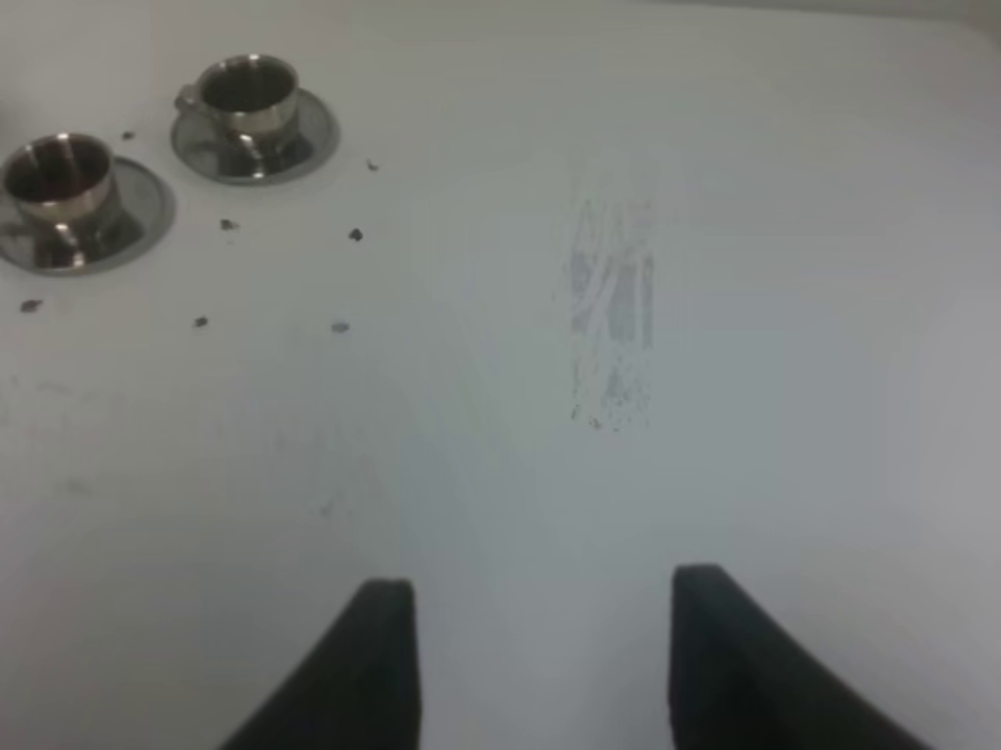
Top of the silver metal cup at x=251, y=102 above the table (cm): 4.1
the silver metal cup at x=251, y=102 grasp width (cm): 5.9
